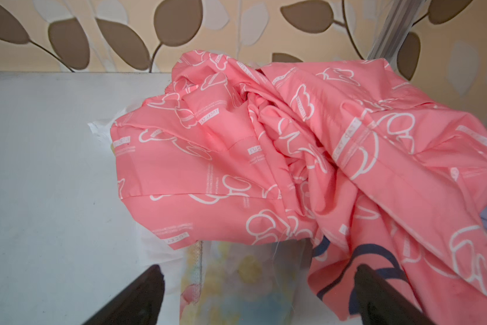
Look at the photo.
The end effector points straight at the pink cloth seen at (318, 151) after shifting 0.06 m right and 0.02 m up.
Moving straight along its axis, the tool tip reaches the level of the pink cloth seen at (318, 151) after 0.10 m.
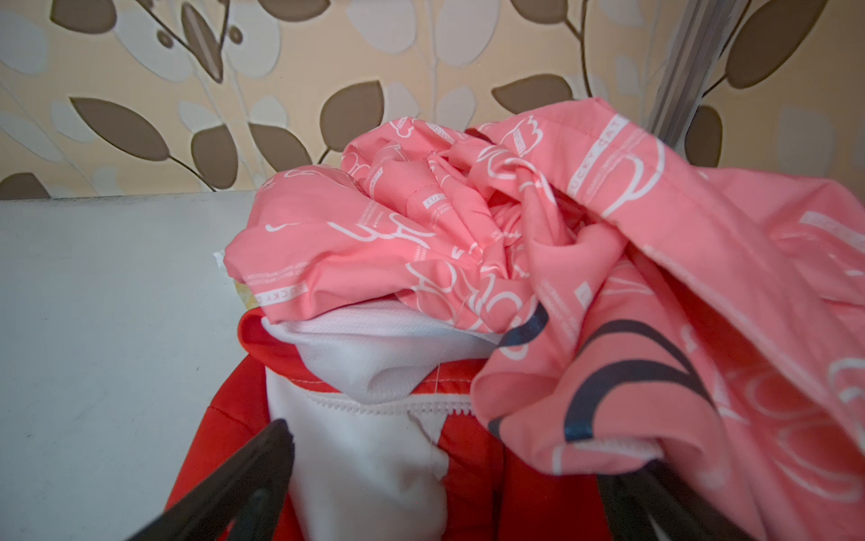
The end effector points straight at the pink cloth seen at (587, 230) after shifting 0.05 m right and 0.05 m up.
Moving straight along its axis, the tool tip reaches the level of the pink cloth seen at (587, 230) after 0.04 m.
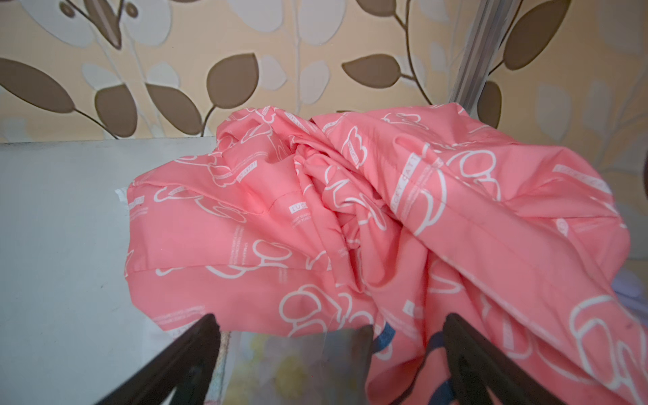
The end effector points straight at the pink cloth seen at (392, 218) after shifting 0.04 m right and 0.01 m up.
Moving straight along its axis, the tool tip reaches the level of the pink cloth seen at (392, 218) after 0.07 m.
